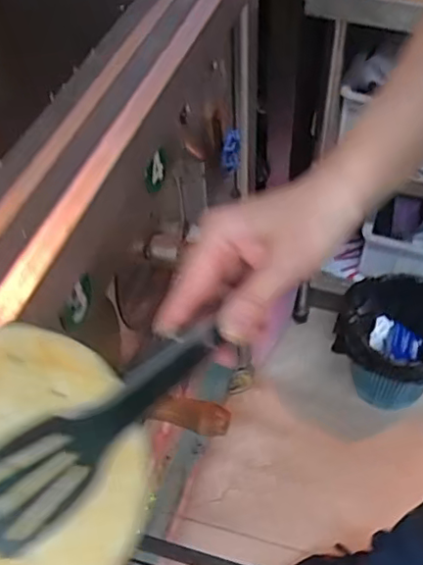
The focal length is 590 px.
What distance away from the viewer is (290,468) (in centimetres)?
127.7

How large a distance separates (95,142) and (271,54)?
70.1 cm

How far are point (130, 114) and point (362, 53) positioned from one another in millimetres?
821

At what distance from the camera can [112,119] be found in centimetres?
49.9

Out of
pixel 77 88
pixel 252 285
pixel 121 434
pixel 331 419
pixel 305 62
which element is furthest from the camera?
pixel 331 419

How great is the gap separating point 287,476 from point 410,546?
0.359 metres

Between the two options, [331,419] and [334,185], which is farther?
[331,419]

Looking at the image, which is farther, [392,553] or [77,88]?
[392,553]

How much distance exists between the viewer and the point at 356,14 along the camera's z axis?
3.075ft

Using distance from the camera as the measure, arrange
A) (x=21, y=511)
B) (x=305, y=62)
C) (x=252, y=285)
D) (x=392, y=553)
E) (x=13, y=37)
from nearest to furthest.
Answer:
(x=21, y=511) < (x=252, y=285) < (x=13, y=37) < (x=392, y=553) < (x=305, y=62)

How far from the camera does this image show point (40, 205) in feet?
1.398

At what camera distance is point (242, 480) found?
49.08 inches

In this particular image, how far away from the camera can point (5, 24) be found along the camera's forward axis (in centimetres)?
64.0

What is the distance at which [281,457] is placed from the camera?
1.295m

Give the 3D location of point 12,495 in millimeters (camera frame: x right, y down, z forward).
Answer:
(-79, 84, 228)

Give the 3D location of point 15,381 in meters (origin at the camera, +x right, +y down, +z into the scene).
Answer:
(-0.079, 0.041, 0.242)

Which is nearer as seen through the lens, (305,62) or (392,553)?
(392,553)

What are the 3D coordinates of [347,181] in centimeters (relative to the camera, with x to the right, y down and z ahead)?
(8.1, -5.8, 36.4)

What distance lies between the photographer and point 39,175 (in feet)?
1.451

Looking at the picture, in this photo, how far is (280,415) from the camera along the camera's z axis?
136.7 centimetres

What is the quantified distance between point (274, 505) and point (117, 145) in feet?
3.115

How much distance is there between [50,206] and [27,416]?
220 millimetres

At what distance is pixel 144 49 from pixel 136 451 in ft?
1.319
